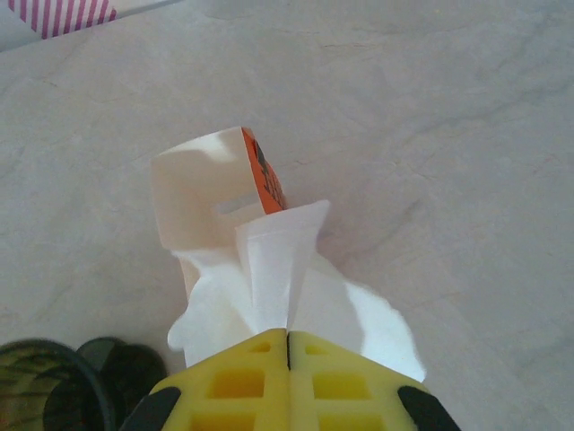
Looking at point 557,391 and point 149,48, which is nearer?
point 557,391

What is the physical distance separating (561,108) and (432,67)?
98 millimetres

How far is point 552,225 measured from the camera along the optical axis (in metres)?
0.243

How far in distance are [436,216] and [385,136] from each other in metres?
0.074

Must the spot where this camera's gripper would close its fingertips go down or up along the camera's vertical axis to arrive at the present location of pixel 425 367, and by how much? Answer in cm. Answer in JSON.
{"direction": "down", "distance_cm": 6.5}

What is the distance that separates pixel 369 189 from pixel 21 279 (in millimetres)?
294

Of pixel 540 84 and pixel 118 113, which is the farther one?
pixel 118 113

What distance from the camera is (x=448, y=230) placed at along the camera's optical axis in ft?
0.826

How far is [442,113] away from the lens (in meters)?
0.273

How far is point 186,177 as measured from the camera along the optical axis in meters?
0.189

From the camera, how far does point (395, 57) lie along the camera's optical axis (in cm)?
29.1

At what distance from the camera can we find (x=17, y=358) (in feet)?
0.636

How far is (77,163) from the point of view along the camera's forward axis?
1.021 feet

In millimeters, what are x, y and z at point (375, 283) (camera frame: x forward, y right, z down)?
(250, 66, 47)

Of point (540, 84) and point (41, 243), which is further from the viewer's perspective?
point (41, 243)

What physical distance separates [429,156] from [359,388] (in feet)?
0.766

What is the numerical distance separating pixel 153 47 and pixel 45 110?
4.70 inches

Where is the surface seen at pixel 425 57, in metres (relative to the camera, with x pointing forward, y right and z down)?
(0.288, 0.117, -0.131)

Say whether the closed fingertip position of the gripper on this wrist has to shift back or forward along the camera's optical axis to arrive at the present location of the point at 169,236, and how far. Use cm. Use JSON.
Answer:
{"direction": "forward", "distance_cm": 7.7}

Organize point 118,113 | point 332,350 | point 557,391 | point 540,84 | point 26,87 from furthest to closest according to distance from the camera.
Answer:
point 26,87, point 118,113, point 540,84, point 557,391, point 332,350

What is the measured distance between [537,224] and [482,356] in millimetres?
100

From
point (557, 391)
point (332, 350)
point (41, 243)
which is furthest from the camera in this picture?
point (41, 243)

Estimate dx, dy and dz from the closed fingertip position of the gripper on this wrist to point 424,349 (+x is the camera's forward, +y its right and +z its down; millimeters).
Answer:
(142, 94, 54)

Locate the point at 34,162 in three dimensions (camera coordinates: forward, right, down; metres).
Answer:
(0.319, -0.227, -0.050)

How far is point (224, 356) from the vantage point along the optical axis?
75mm

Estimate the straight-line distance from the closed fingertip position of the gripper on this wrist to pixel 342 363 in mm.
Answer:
24

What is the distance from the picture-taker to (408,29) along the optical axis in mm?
296
